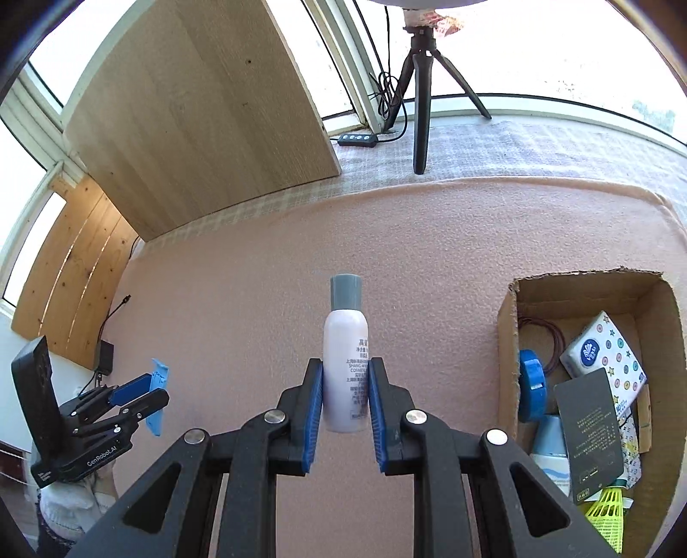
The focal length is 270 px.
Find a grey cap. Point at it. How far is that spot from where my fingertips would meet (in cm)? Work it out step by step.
Where the fingertips would meet: at (347, 371), depth: about 12.9 cm
Grey cap: at (346, 292), depth: about 12.1 cm
Ahead = object depth - fingertip depth = 12.1 - 12.9 = -0.8 cm
Right of the fingertips: about 0.0 cm
Down from the fingertips: about -3.9 cm
Straight-line distance = sqrt(ahead^2 + right^2 + down^2) = sqrt((-0.8)^2 + 0.0^2 + (-3.9)^2) = 4.0 cm
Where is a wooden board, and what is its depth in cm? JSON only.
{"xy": [193, 116], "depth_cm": 27.2}
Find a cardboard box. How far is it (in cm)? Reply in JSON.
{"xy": [507, 326], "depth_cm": 14.9}
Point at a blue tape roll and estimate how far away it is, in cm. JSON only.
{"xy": [531, 386], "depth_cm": 11.9}
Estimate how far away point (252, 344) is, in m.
0.271
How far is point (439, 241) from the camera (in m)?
0.246
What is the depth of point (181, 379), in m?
0.292
